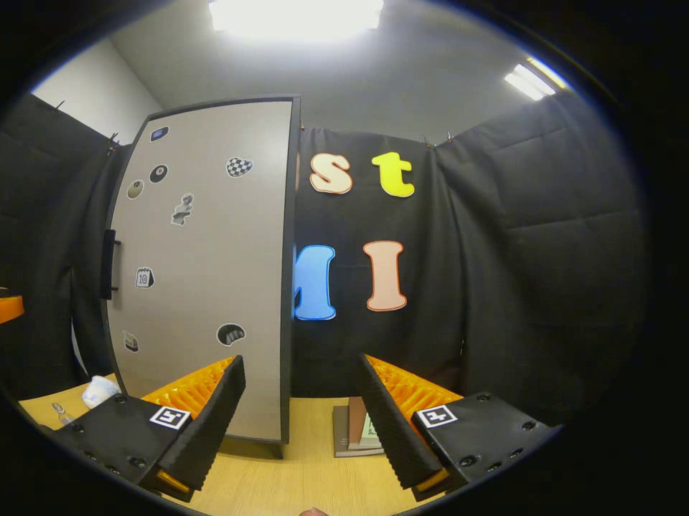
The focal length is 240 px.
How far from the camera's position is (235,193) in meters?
0.345

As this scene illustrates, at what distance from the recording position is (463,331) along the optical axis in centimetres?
73.0

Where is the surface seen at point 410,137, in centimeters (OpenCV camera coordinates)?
(40.0, -75.1, 107.6)

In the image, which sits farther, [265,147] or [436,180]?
[436,180]

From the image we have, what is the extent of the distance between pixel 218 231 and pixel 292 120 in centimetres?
29.7

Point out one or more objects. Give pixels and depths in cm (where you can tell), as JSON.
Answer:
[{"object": "cabinet", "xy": [199, 272], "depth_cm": 32.4}, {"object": "handle", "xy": [108, 254], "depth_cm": 27.6}, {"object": "books", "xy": [356, 429], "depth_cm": 63.4}, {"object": "wooden table", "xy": [270, 480]}]

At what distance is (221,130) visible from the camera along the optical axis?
0.355 metres

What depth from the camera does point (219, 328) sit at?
0.324m

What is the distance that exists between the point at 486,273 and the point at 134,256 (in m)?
0.994

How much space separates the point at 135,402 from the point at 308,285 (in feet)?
2.587

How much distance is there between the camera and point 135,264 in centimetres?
30.0

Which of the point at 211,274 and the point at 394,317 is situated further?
the point at 394,317

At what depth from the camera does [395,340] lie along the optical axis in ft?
2.744

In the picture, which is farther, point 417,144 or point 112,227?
point 417,144

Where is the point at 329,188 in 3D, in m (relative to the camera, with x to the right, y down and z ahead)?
(-0.057, -0.333, 0.931)

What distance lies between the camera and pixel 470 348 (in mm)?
665

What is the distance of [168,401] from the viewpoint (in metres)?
0.061

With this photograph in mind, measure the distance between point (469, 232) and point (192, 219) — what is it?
88.4 centimetres
